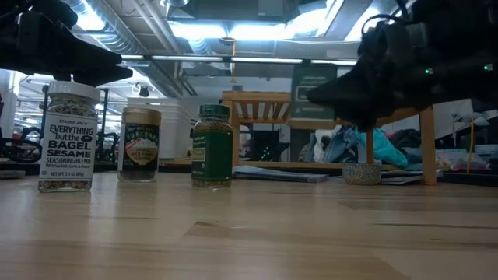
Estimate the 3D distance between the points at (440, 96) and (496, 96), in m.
0.056
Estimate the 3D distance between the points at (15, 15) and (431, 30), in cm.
56.8
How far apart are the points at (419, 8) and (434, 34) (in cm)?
4.7
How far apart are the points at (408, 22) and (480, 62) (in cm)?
8.8
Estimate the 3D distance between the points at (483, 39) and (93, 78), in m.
0.552
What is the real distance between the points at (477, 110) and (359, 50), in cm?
16.1
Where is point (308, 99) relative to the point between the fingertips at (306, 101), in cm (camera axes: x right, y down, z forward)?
-0.2, 0.0, -1.8
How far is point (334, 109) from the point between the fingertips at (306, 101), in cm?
4.0
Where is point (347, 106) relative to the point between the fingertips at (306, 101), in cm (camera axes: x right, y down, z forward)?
5.6, 0.7, 0.5
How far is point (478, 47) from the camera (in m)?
0.295
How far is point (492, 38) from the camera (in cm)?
29.7
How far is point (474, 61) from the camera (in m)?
0.282
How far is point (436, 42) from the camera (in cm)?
31.2
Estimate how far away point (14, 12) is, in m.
0.368
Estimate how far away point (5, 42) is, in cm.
34.3
